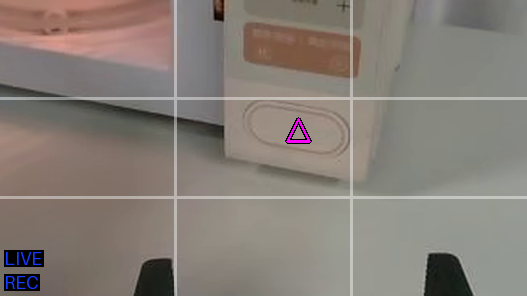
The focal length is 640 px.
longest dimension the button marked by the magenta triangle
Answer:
approx. 57 mm
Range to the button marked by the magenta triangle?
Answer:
approx. 340 mm
